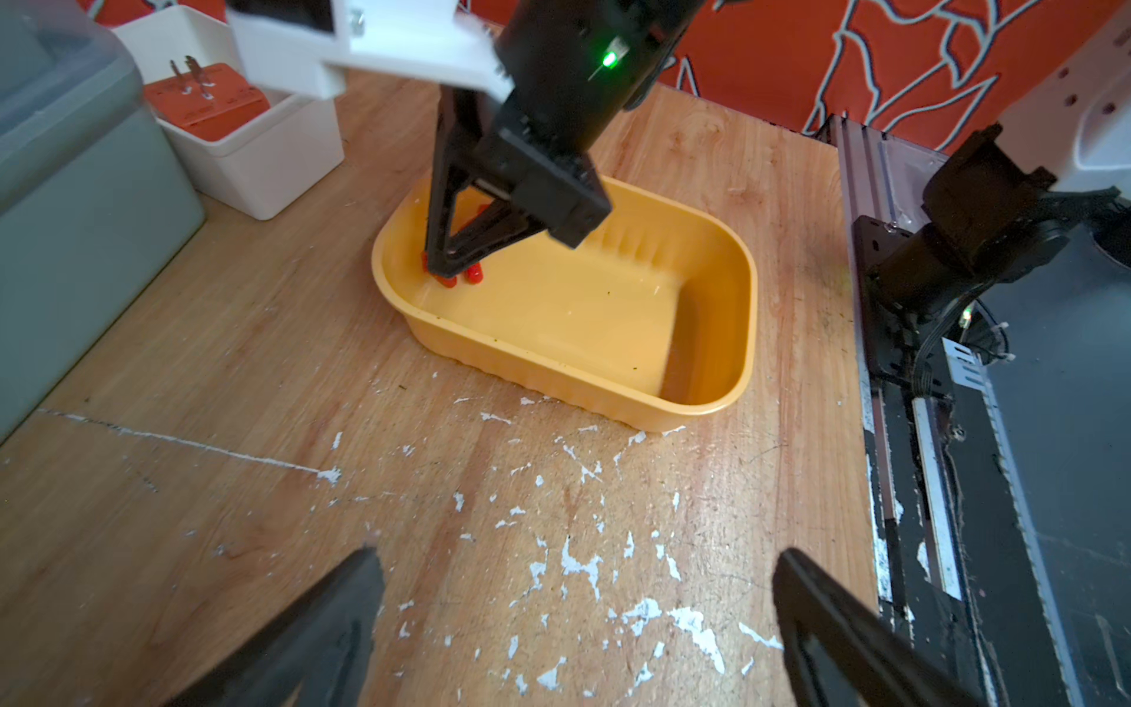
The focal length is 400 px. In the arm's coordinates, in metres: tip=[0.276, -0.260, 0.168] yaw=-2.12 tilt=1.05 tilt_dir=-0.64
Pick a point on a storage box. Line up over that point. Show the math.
Storage box: pixel (749, 319)
Going straight down, the gripper lands at: (533, 593)
Gap right in the image ≈ 0.132 m
Gap up in the image ≈ 0.144 m
Image right, in the arm's axes = (cos(yaw), sin(yaw)) = (cos(-2.12), sin(-2.12)) = (-0.522, -0.853)
Image up, in the arm's axes = (-sin(yaw), cos(yaw)) = (0.853, -0.522)
Move = gap right × image right + gap up × image up = 0.132 × (-0.522, -0.853) + 0.144 × (0.853, -0.522) = (0.054, -0.188) m
Target = tip + move = (0.276, -0.260) + (0.054, -0.188) = (0.330, -0.448) m
Length of the move = √(0.054² + (-0.188)²) = 0.196 m
Lined up already (within 0.02 m)? 0.196 ≥ 0.02, so no
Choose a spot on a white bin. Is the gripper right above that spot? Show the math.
White bin: pixel (257, 166)
Going straight down, the gripper lands at: (533, 593)
Gap right in the image ≈ -0.212 m
Gap up in the image ≈ 0.243 m
Image right, in the arm's axes = (cos(yaw), sin(yaw)) = (cos(-2.12), sin(-2.12)) = (-0.522, -0.853)
Image up, in the arm's axes = (-sin(yaw), cos(yaw)) = (0.853, -0.522)
Move = gap right × image right + gap up × image up = -0.212 × (-0.522, -0.853) + 0.243 × (0.853, -0.522) = (0.318, 0.054) m
Target = tip + move = (0.276, -0.260) + (0.318, 0.054) = (0.594, -0.206) m
Length of the move = √(0.318² + 0.054²) = 0.323 m
Lined up (within 0.02 m)? 0.323 ≥ 0.02, so no
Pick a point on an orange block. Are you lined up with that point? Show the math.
Orange block: pixel (207, 101)
Going straight down, the gripper lands at: (533, 593)
Gap right in the image ≈ -0.249 m
Gap up in the image ≈ 0.276 m
Image right, in the arm's axes = (cos(yaw), sin(yaw)) = (cos(-2.12), sin(-2.12)) = (-0.522, -0.853)
Image up, in the arm's axes = (-sin(yaw), cos(yaw)) = (0.853, -0.522)
Move = gap right × image right + gap up × image up = -0.249 × (-0.522, -0.853) + 0.276 × (0.853, -0.522) = (0.365, 0.068) m
Target = tip + move = (0.276, -0.260) + (0.365, 0.068) = (0.641, -0.192) m
Length of the move = √(0.365² + 0.068²) = 0.371 m
Lined up (within 0.02 m)? 0.371 ≥ 0.02, so no
